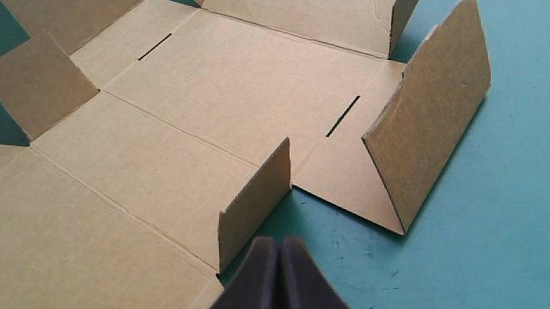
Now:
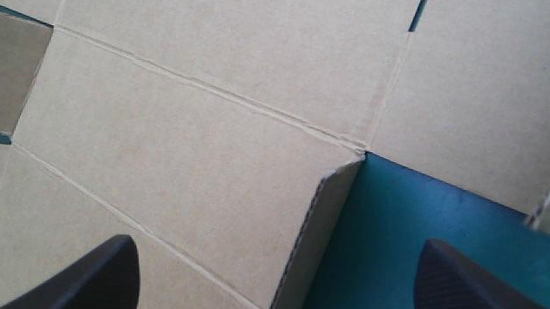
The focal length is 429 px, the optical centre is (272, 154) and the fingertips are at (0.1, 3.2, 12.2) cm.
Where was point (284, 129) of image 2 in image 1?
[247, 169]
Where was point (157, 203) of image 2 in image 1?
[143, 197]
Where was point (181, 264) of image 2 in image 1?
[150, 234]
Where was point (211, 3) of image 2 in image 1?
[220, 104]
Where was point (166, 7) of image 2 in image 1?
[189, 99]
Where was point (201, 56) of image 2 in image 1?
[205, 126]
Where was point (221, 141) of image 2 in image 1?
[204, 169]
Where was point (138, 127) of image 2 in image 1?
[144, 154]
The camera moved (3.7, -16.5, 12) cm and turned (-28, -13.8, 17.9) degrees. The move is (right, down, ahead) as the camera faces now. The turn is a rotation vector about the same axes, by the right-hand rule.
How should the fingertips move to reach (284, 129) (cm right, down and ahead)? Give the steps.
Match in image 1: (247, 169)
Lens distortion: small
Without the rotation = (247, 169) rotated by (28, 13.8, -17.9) degrees = (325, -64)
Shift in y = -64 - 129 = -193 px
Pixels from centre = -64 - 154 = -218 px
Depth = (focal length × move down - pixels from centre × move ahead) / shift = (429 × (-16.5) - (-218) × 12) / (-193) = (-7078.5 - (-2616)) / (-193) = -4462.5 / (-193) = 23.1 cm
Right of the camera = (x - centre x) × depth / focal length = (284 - 272) × 23.1 / 429 = 0.6 cm
Down from the camera = (y - centre y) × depth / focal length = (129 - 154) × 23.1 / 429 = -1.3 cm
From the fingertips = (right, down, depth) - fingertips = (0.6, -1.3, 23.1) - (0.1, 3.2, 12.2) = (0.5, -4.5, 10.9) cm
Between the fingers? no
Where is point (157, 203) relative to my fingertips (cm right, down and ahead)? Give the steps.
Match in image 1: (143, 197)
Lens distortion: small
Without the rotation = (143, 197) rotated by (28, 13.8, -17.9) degrees = (232, 7)
Shift in y = 7 - 203 = -196 px
Pixels from centre = 7 - 154 = -147 px
Depth = (focal length × move down - pixels from centre × move ahead) / shift = (429 × (-16.5) - (-147) × 12) / (-196) = (-7078.5 - (-1764)) / (-196) = -5314.5 / (-196) = 27.1 cm
Right of the camera = (x - centre x) × depth / focal length = (157 - 272) × 27.1 / 429 = -7.3 cm
Down from the camera = (y - centre y) × depth / focal length = (203 - 154) × 27.1 / 429 = 3.1 cm
From the fingertips = (right, down, depth) - fingertips = (-7.3, 3.1, 27.1) - (0.1, 3.2, 12.2) = (-7.4, -0.1, 14.9) cm
Between the fingers? no
